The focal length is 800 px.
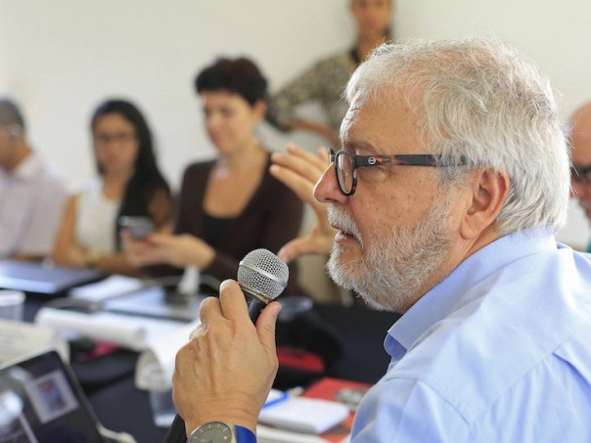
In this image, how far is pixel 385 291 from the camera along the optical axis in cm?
114

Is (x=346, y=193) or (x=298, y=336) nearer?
(x=346, y=193)

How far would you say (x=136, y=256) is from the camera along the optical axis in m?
2.68

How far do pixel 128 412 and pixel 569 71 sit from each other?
10.3 ft

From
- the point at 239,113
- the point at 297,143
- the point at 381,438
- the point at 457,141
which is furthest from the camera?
the point at 297,143

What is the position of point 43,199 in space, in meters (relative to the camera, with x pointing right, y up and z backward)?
(-1.26, 0.11, -4.00)

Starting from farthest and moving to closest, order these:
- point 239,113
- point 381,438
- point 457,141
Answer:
point 239,113 > point 457,141 > point 381,438

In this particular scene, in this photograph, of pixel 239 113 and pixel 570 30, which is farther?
pixel 570 30

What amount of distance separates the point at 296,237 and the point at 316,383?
3.64 ft

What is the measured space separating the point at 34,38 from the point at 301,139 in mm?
2248

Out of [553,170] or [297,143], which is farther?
[297,143]

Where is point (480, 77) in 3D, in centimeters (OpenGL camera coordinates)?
(24, 19, -105)

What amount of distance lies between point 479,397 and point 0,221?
3.53m

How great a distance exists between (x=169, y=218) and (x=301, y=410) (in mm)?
2074

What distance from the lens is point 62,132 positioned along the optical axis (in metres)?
5.74

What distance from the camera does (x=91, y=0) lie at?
216 inches

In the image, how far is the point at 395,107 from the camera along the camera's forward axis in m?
1.08

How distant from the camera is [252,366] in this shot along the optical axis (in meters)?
1.06

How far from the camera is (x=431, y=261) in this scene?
3.60 ft

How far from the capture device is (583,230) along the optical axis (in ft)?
12.9

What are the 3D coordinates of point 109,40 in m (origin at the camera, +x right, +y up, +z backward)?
(-1.27, 1.23, -5.47)

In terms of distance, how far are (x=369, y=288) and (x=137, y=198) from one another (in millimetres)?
2491

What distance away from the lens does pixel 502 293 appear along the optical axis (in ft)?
3.14
